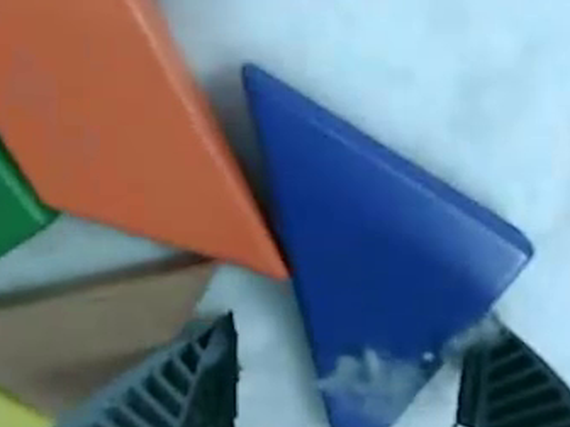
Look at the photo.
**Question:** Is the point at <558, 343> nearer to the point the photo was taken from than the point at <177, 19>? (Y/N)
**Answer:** N

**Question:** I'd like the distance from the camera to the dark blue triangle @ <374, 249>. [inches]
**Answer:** approx. 4.0 inches

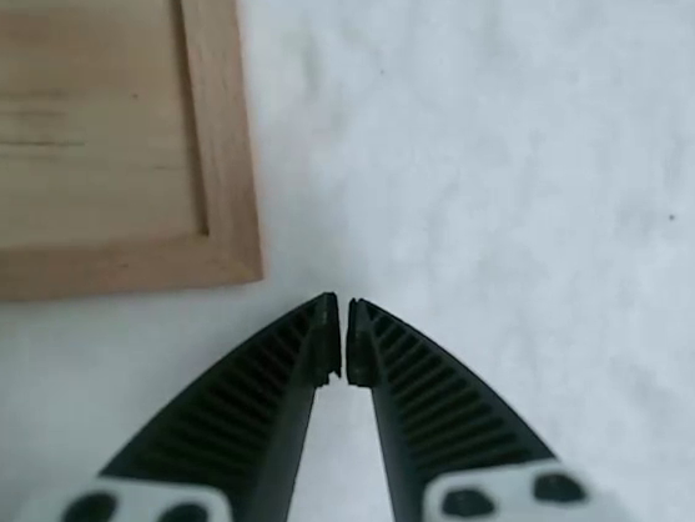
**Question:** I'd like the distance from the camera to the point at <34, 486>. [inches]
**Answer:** approx. 5.5 inches

